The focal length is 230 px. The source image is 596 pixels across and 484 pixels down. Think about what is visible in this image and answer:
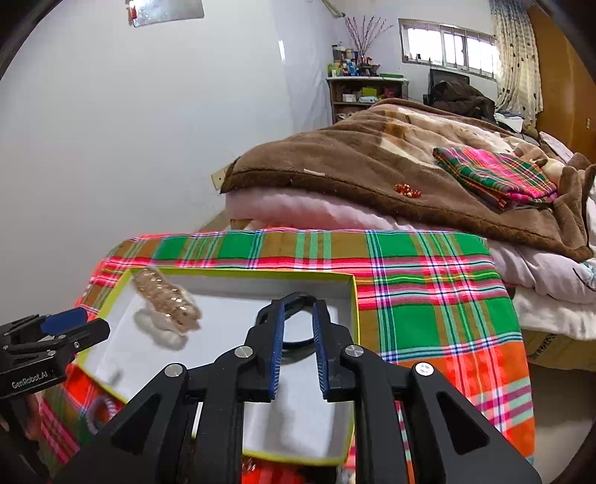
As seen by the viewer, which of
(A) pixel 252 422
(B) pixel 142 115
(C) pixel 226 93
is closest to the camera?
(A) pixel 252 422

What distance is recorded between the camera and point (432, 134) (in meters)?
0.61

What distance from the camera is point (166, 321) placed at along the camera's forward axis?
0.21 m

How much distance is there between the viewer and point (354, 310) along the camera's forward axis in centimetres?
17.3

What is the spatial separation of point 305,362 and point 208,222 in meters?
1.10

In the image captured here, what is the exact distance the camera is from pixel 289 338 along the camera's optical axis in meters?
0.19

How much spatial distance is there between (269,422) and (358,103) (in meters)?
2.26

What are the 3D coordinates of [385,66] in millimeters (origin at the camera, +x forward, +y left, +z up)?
(1617, -897, 1843)

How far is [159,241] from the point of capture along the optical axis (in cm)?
32.6

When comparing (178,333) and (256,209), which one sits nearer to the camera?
(178,333)

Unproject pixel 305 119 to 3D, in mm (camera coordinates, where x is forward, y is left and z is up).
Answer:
(1611, -71, 1034)

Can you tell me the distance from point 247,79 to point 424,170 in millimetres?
1133

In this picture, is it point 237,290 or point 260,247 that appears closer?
point 237,290

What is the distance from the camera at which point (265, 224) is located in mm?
430

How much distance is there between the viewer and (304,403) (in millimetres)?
143

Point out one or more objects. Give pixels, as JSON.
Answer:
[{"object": "black band", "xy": [293, 346]}]

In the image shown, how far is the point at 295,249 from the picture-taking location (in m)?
0.27

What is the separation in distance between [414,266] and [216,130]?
1.12 meters
